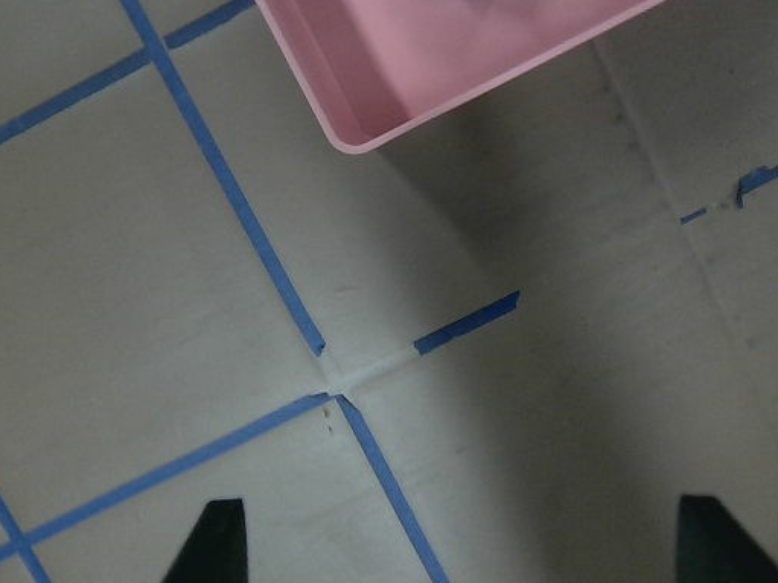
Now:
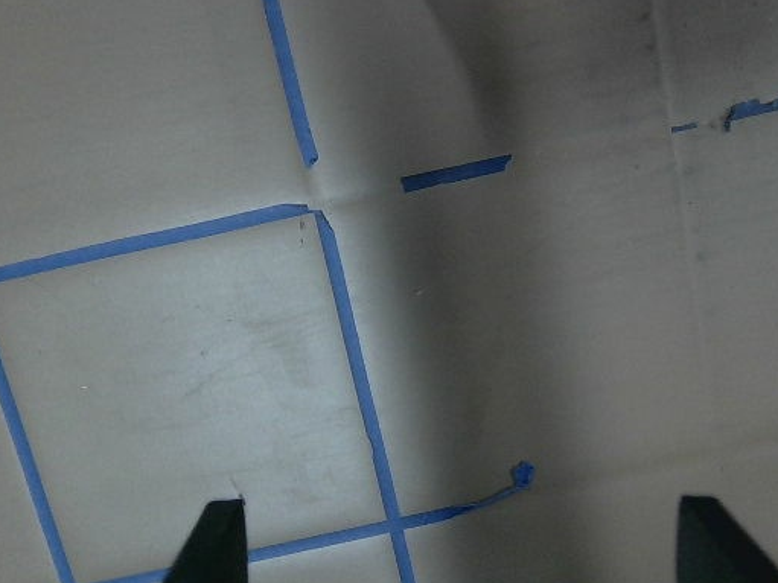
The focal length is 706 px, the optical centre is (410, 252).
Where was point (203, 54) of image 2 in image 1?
[188, 272]
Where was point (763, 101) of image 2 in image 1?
[771, 166]
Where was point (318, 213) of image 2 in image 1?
[340, 397]
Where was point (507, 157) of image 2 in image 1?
[516, 294]
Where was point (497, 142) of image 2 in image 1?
[500, 281]
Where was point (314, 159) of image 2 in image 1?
[322, 346]
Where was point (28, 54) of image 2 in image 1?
[26, 315]
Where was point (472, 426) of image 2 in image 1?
[555, 575]
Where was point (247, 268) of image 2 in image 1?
[283, 468]
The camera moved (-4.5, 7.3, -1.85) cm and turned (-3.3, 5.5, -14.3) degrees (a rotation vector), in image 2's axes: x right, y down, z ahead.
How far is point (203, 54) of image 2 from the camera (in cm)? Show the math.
Same point in image 1: (188, 272)
Lens distortion: small
Without the rotation = (188, 272) rotated by (3.3, -5.5, 14.3) degrees = (118, 165)
Disparity in y = 165 - 54 = 111 px
Pixels from centre = 165 - 252 = -87 px
Depth = (focal length * move down - pixels from centre * move ahead) / disparity = (706 * 7.3 - (-87) * (-1.85)) / 111 = (5153.8 - 160.95) / 111 = 4992.85 / 111 = 45.0 cm
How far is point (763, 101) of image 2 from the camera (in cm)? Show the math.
Same point in image 1: (771, 166)
Lens distortion: small
Without the rotation = (771, 166) rotated by (3.3, -5.5, 14.3) degrees = (706, 210)
Disparity in y = 210 - 101 = 109 px
Pixels from centre = 210 - 252 = -42 px
Depth = (focal length * move down - pixels from centre * move ahead) / disparity = (706 * 7.3 - (-42) * (-1.85)) / 109 = (5153.8 - 77.7) / 109 = 5076.1 / 109 = 46.6 cm
